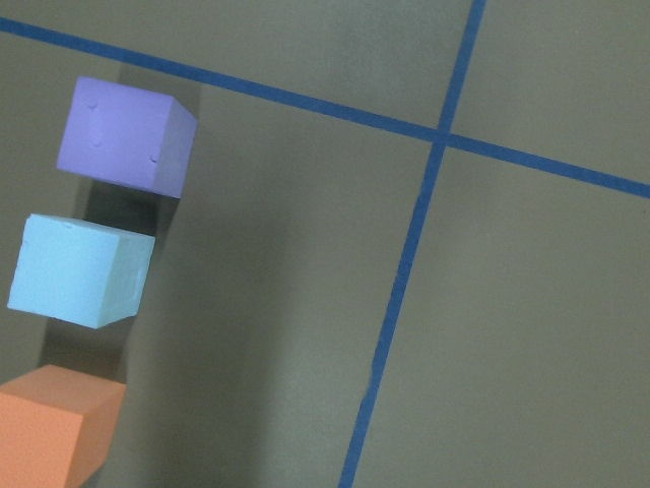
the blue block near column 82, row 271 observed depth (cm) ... 28.3
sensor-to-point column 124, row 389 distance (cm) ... 35.0
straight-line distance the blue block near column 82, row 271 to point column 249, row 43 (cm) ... 20.3
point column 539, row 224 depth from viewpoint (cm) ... 35.5
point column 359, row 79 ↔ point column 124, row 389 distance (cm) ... 29.2
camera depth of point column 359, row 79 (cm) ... 35.4
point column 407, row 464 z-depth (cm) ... 35.4
